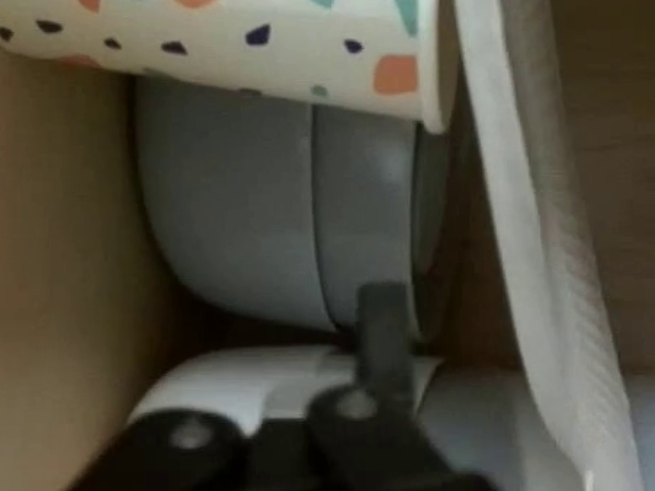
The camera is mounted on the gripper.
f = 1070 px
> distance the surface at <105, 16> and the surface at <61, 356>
11.7 cm
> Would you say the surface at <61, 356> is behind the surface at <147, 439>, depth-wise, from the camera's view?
yep
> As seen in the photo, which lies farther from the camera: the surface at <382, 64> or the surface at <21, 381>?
the surface at <21, 381>
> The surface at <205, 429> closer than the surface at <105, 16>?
yep
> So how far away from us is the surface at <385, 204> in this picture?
33.9 cm
